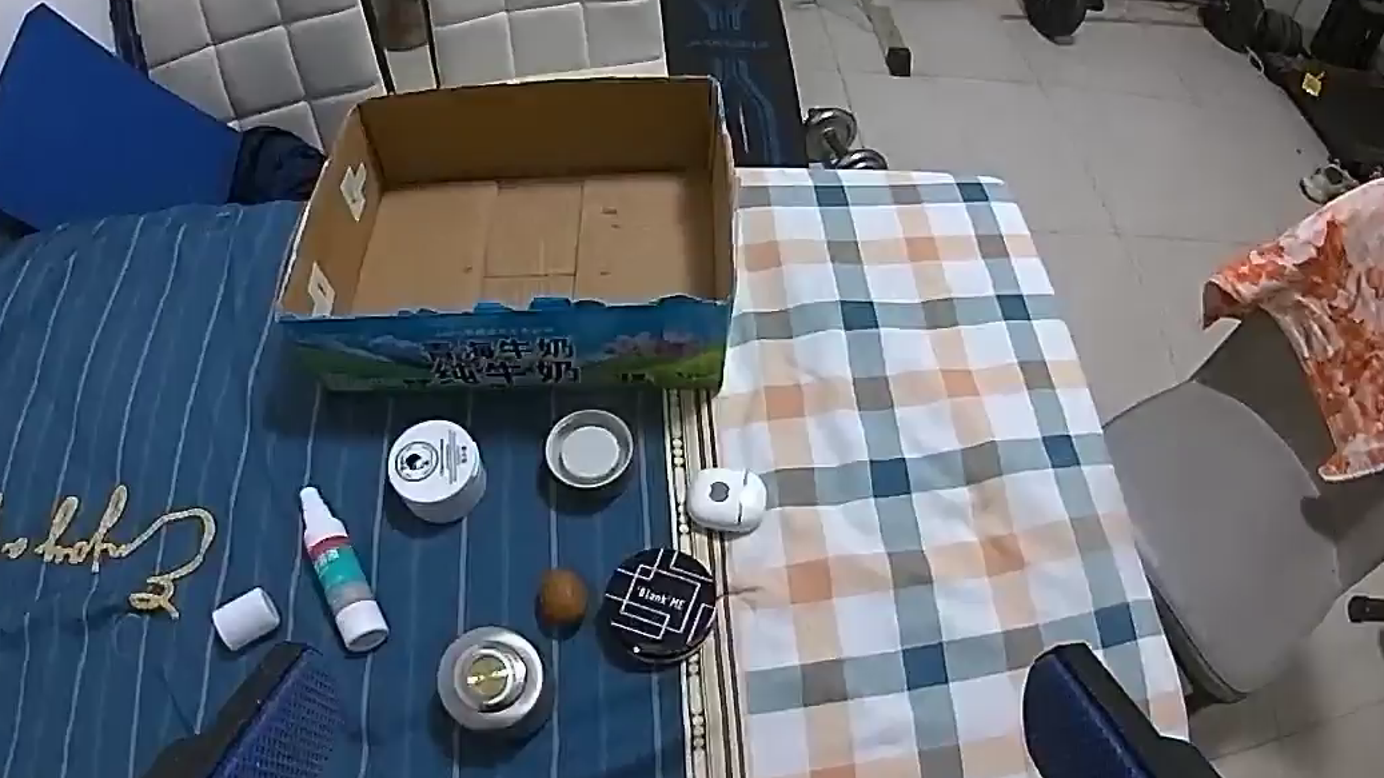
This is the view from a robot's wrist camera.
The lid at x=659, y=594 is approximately 73 millimeters in width.
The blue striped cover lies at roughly 632 millimeters from the camera.
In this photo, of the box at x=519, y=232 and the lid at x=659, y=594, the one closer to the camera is the lid.
